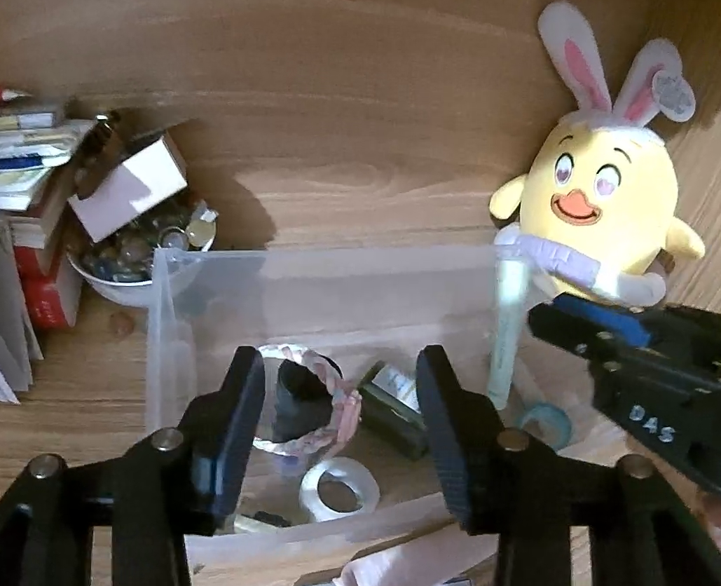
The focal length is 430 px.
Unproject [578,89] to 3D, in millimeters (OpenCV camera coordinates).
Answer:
(207, -184, 333)

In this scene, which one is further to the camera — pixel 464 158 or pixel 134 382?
pixel 464 158

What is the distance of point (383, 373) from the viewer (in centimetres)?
23.8

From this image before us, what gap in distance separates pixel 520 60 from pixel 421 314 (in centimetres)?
24.2

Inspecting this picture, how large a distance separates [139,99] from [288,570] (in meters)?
0.31

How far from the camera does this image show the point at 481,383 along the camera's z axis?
303 millimetres

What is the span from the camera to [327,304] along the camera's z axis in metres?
0.29

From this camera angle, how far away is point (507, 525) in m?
0.06

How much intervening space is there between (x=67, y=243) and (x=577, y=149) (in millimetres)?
398

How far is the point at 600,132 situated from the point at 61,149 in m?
0.39

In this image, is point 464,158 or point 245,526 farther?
point 464,158

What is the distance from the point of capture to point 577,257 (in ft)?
1.02

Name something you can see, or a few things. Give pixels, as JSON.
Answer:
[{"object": "clear bin", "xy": [174, 329]}]

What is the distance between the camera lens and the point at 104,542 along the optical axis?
169 mm

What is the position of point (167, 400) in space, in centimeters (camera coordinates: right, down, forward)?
(-8.6, 5.0, 17.5)

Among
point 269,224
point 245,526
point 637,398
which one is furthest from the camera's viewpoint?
point 269,224

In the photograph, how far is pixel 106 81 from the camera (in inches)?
9.22

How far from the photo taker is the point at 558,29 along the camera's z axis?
0.963 ft
